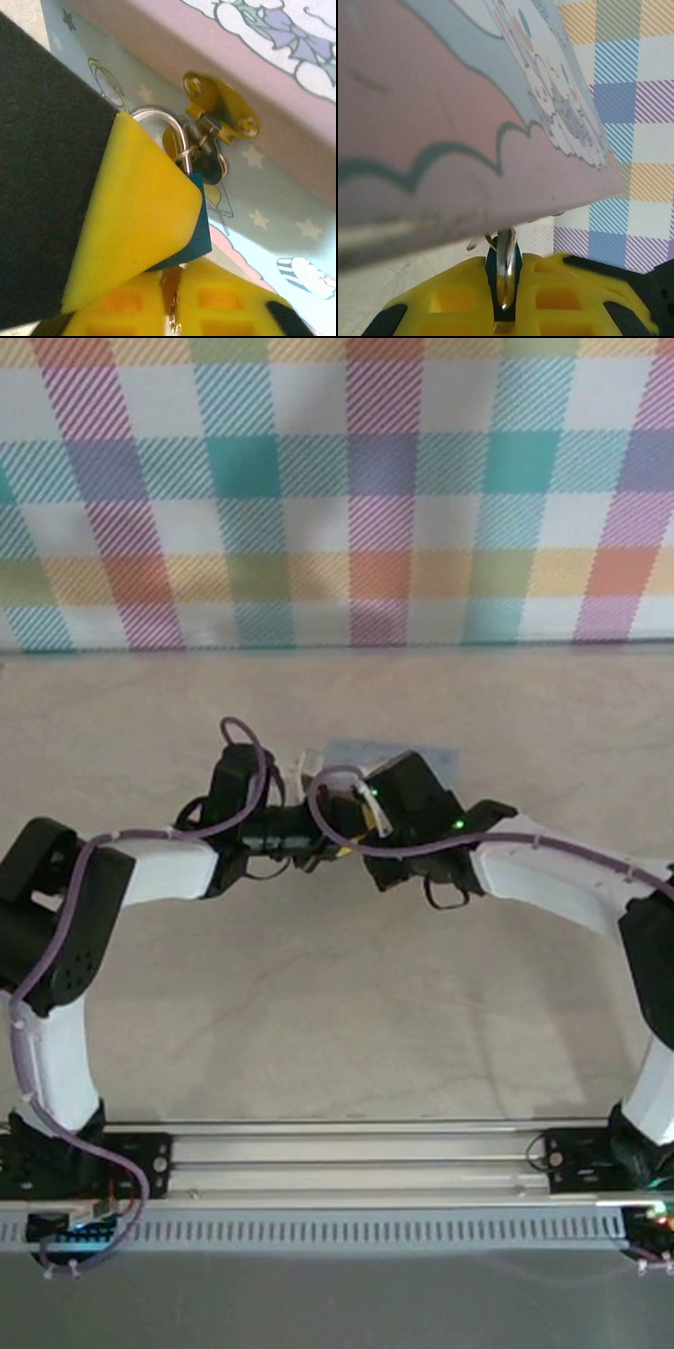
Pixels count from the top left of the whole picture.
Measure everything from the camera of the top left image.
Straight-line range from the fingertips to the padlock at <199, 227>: 2.5 cm.
